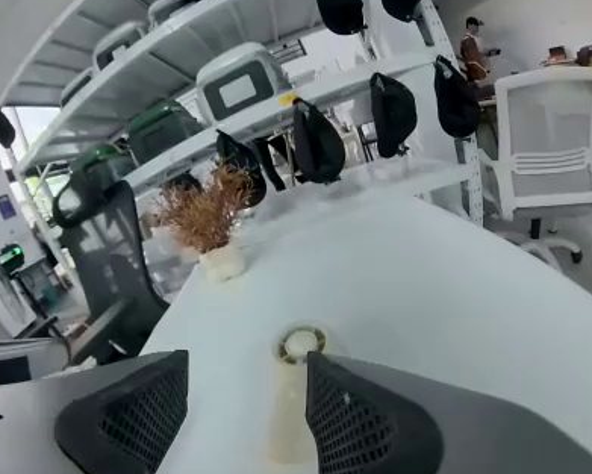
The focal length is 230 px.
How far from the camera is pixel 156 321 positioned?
653 millimetres

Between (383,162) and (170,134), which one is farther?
(383,162)

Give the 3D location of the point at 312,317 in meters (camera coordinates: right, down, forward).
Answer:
(0.026, 0.112, 0.316)

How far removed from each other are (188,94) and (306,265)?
1.286 m

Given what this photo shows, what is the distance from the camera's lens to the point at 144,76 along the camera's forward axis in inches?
29.51

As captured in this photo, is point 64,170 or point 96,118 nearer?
point 96,118

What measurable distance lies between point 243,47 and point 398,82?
20.34 inches

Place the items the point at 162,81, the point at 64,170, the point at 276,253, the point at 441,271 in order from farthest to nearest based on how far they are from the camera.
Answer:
1. the point at 64,170
2. the point at 162,81
3. the point at 276,253
4. the point at 441,271

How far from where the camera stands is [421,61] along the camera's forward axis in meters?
0.629

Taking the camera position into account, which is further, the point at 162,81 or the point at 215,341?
the point at 162,81

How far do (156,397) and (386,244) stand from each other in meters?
0.426

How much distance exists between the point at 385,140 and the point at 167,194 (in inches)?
24.72

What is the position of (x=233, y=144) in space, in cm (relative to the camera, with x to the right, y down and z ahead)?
(-18.5, -29.3, 67.3)

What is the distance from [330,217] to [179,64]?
967 millimetres

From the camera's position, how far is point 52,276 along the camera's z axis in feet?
8.316

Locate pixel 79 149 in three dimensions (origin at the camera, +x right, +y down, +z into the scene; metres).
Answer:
(-1.288, -0.573, 0.958)

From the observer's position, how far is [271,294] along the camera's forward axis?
0.397m

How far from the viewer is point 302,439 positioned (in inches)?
6.20

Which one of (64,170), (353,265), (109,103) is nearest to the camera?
(353,265)

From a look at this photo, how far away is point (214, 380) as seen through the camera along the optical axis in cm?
24.8

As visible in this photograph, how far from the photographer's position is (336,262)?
1.404ft

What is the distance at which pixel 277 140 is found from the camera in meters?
2.342

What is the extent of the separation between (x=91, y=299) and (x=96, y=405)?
106.5 cm
